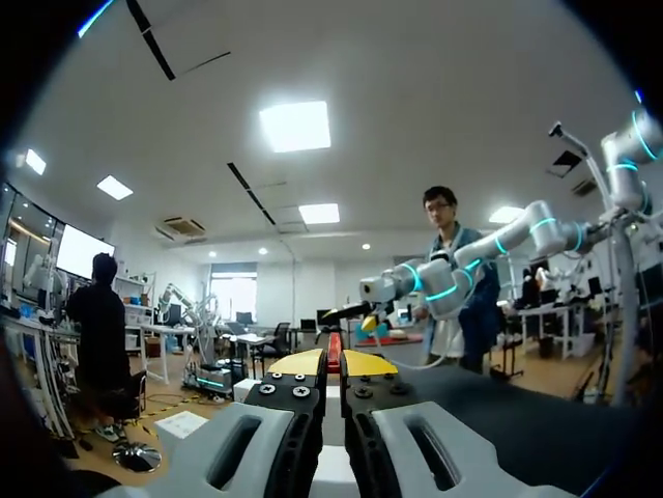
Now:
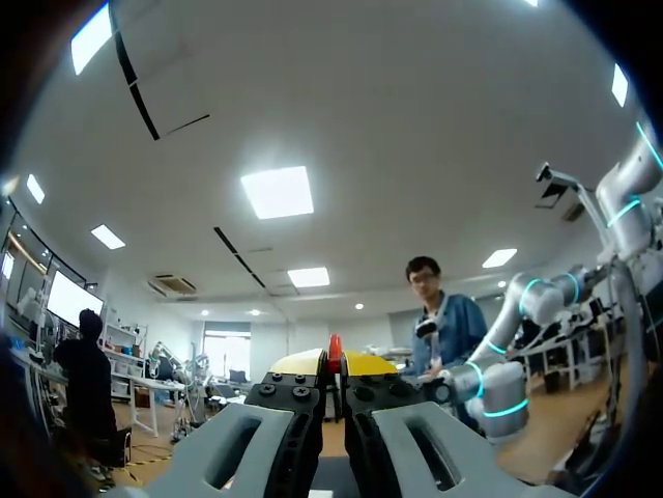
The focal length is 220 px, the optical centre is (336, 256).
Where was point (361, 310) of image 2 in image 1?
[367, 251]
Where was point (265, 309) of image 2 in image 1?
[273, 248]
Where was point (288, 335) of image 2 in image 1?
[294, 275]
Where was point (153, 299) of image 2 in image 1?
[161, 245]
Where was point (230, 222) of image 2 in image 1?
[244, 157]
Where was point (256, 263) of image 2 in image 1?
[268, 198]
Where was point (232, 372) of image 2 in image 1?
[239, 315]
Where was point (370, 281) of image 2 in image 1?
[379, 221]
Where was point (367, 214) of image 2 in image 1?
[382, 152]
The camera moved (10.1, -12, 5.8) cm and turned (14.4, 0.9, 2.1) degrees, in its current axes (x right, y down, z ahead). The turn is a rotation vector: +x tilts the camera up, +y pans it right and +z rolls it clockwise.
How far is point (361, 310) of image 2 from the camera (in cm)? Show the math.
Match in image 1: (367, 251)
Lens distortion: small
Corrected for the turn = (367, 251) rotated by (-14.4, -0.9, -2.1) degrees = (365, 306)
Disparity in x = 365 − 361 = 4 px, too small to triangulate
Depth by eye ≈ 492.3 cm
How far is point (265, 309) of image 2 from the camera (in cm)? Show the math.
Match in image 1: (273, 248)
Lens distortion: small
Corrected for the turn = (273, 248) rotated by (-14.4, -0.9, -2.1) degrees = (268, 307)
Disparity in x = 268 − 265 = 3 px, too small to triangulate
Depth by eye ≈ 443.4 cm
